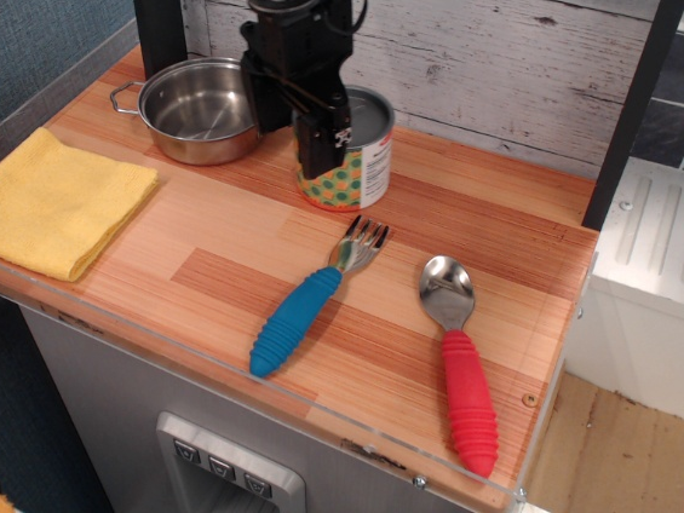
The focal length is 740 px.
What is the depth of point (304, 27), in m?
0.389
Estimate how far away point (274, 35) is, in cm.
39.3
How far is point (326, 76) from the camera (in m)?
0.403
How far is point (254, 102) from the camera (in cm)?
45.6
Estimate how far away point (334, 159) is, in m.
0.441
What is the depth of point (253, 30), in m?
0.440
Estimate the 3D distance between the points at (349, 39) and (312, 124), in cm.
5.5
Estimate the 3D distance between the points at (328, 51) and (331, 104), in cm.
4.1
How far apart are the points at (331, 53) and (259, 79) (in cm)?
5.4
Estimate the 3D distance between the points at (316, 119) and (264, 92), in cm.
6.7
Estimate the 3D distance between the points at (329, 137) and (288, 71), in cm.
4.2
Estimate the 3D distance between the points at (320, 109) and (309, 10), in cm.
5.2
